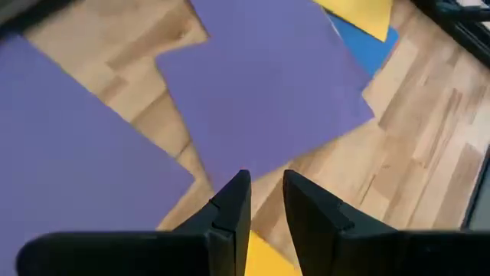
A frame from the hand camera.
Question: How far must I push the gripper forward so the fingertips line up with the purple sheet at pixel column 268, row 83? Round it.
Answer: About 33 centimetres along the axis.

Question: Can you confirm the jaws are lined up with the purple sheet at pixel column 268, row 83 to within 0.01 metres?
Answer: Nope

